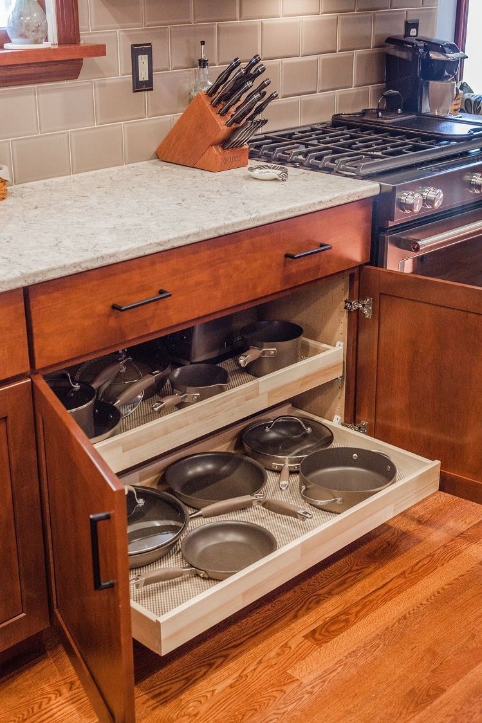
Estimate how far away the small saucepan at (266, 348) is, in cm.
207.4
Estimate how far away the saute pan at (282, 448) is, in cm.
213.3
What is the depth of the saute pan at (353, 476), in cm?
198.8
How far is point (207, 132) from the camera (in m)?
2.15
